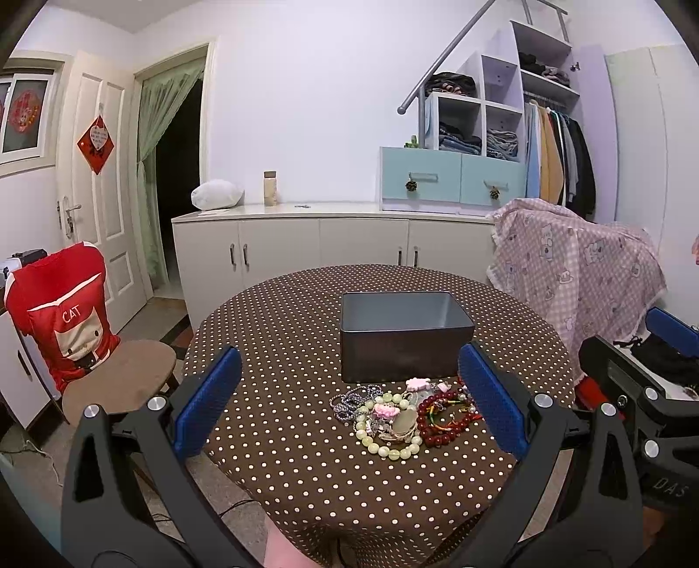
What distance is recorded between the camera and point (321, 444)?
19.4 centimetres

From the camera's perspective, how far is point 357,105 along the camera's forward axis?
1333 mm

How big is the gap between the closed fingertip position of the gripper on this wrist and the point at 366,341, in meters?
0.13

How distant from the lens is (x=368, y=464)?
0.17m

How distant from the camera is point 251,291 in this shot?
0.49 meters

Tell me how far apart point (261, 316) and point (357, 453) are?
0.28 meters

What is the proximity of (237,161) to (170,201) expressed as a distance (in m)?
1.07

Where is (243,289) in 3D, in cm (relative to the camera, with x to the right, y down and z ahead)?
(-51.3, 8.9, 121.0)

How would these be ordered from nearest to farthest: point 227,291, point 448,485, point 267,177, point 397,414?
point 448,485 → point 397,414 → point 227,291 → point 267,177

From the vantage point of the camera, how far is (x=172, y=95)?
1.42 meters

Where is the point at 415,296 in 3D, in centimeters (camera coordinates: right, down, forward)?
(7.9, 3.3, 32.5)

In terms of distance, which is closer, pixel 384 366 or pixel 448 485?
pixel 448 485

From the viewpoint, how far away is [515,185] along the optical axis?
108.2 centimetres

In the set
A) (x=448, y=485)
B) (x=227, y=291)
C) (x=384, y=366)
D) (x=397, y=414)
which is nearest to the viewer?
(x=448, y=485)

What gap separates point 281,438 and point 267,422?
0.02m

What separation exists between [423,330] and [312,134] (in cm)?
145.5

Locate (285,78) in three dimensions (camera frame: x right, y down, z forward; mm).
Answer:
(-394, -1145, 1286)

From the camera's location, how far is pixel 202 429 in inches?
2.58

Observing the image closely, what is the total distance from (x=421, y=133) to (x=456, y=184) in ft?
0.95

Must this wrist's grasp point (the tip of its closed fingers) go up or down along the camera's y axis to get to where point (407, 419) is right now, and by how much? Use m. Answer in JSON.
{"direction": "down", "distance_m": 0.096}

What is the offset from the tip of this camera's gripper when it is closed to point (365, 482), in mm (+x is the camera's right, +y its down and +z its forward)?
(11, 126, 27)

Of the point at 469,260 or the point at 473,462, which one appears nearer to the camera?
the point at 473,462

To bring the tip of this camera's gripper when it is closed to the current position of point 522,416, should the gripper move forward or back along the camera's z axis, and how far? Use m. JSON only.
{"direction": "back", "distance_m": 0.072}

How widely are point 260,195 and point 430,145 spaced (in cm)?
101.7

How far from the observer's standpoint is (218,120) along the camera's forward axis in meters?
1.38

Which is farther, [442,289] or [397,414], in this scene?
[442,289]

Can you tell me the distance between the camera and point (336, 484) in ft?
0.51
